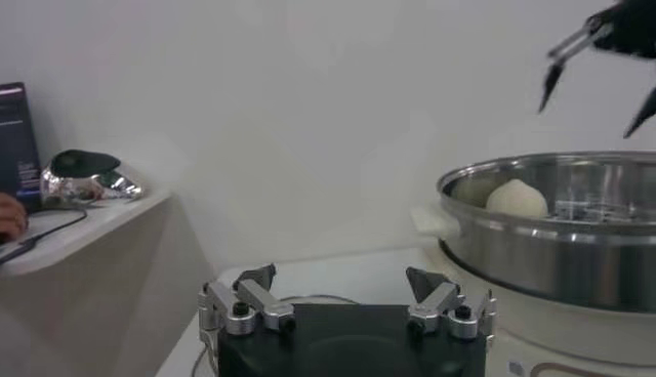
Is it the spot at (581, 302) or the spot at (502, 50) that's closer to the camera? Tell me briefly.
The spot at (581, 302), by the look of it.
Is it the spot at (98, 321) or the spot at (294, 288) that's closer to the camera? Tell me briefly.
The spot at (294, 288), by the look of it.
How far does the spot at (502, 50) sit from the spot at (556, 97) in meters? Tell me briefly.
Somewhere around 0.148 metres.
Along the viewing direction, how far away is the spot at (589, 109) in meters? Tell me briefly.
Looks like 0.676 metres.
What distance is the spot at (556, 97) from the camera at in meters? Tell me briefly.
0.674 metres, roughly.
